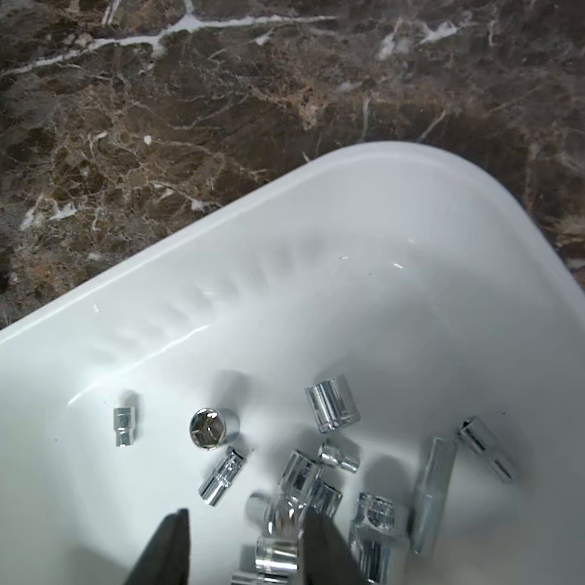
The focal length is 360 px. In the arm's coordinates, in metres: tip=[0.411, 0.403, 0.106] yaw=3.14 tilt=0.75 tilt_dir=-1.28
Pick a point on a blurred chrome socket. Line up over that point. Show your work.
Blurred chrome socket: at (280, 515)
Spot straight below the gripper: (287, 478)
Gap right in the image ≈ -0.004 m
Gap up in the image ≈ -0.015 m
Image right, in the arm's axes = (cos(yaw), sin(yaw)) = (cos(3.14), sin(3.14)) = (-1.000, 0.002)
Image up, in the arm's axes = (-sin(yaw), cos(yaw)) = (-0.002, -1.000)
Move = gap right × image right + gap up × image up = -0.004 × (-1.000, 0.002) + (-0.015) × (-0.002, -1.000) = (0.004, 0.015) m
New position = tip + move = (0.411, 0.403) + (0.004, 0.015) = (0.415, 0.418) m
Length of the move = √(0.004² + 0.015²) = 0.016 m
Already lined up (within 0.02 m)? 0.016 < 0.02, so yes
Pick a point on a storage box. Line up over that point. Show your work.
Storage box: at (287, 282)
Spot straight below the gripper: (287, 478)
Gap right in the image ≈ 0.004 m
Gap up in the image ≈ 0.090 m
Image right, in the arm's axes = (cos(yaw), sin(yaw)) = (cos(3.14), sin(3.14)) = (-1.000, 0.002)
Image up, in the arm's axes = (-sin(yaw), cos(yaw)) = (-0.002, -1.000)
Move = gap right × image right + gap up × image up = 0.004 × (-1.000, 0.002) + 0.090 × (-0.002, -1.000) = (-0.004, -0.090) m
New position = tip + move = (0.411, 0.403) + (-0.004, -0.090) = (0.407, 0.313) m
Length of the move = √((-0.004)² + (-0.090)²) = 0.090 m
Already lined up (within 0.02 m)? 0.090 ≥ 0.02, so no
